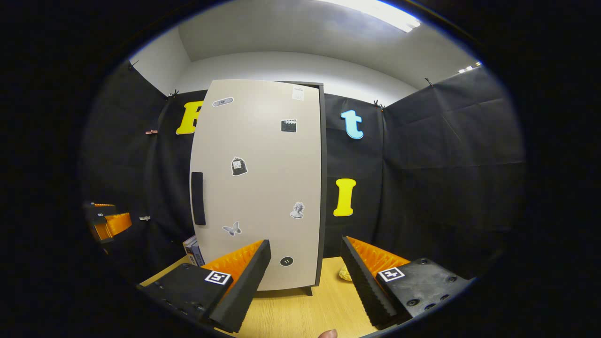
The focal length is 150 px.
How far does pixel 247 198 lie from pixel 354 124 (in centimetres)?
90.9

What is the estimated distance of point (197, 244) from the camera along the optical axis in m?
0.383

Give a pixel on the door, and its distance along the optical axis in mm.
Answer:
(258, 188), 320 mm

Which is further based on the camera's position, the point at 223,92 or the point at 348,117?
the point at 348,117

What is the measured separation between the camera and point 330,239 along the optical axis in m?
0.897

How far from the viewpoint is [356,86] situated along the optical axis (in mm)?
1122

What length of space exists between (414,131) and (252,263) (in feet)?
3.286

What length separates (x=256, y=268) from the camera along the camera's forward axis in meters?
0.094

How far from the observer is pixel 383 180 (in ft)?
3.173

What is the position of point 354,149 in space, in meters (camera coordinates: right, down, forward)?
(0.352, -0.172, 0.943)

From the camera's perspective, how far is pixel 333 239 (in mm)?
901

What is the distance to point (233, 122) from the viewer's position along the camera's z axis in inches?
12.03

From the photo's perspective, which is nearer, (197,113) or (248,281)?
(248,281)

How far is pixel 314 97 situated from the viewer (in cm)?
38.0

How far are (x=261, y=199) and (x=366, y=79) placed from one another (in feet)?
5.280

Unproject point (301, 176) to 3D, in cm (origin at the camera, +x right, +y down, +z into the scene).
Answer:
(-0.1, 1.2, 35.3)

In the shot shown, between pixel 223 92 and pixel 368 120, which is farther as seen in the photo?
pixel 368 120

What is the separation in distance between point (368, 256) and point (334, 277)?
0.636 m
